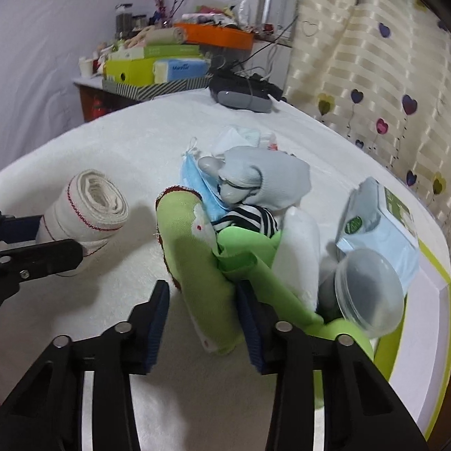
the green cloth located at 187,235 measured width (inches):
1.1
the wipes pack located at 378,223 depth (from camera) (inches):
5.5
